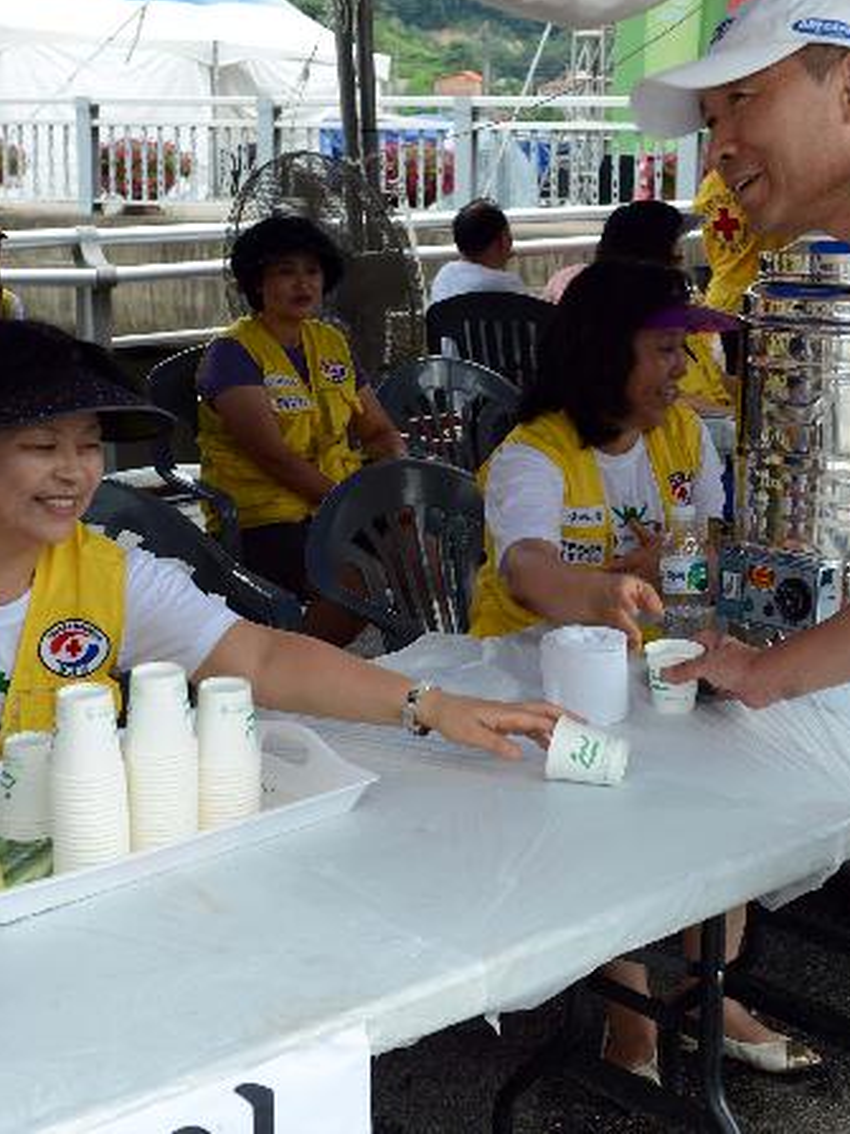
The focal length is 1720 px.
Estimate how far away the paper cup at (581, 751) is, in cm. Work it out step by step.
Opposite edges: (546, 751), (629, 751)
Real size ~ 10.3 cm
Apparent size = 629 - 546 = 83 px
Depth = focal length * real size / apparent size = 1720 * 10.3 / 83 = 213.4 cm
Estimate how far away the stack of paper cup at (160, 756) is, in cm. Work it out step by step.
Opposite edges: (154, 661), (167, 846)
Real size ~ 19.6 cm
Apparent size = sqrt((167 - 154)**2 + (846 - 661)**2) = 185 px
Depth = focal length * real size / apparent size = 1720 * 19.6 / 185 = 182.2 cm
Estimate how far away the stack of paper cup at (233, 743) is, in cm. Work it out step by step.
Opposite edges: (221, 675), (226, 826)
Real size ~ 16.6 cm
Apparent size = sqrt((226 - 221)**2 + (826 - 675)**2) = 151 px
Depth = focal length * real size / apparent size = 1720 * 16.6 / 151 = 189.1 cm
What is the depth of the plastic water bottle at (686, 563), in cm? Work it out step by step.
Opposite edges: (686, 505), (685, 637)
Real size ~ 22.5 cm
Apparent size = sqrt((686 - 685)**2 + (637 - 505)**2) = 132 px
Depth = focal length * real size / apparent size = 1720 * 22.5 / 132 = 293.2 cm
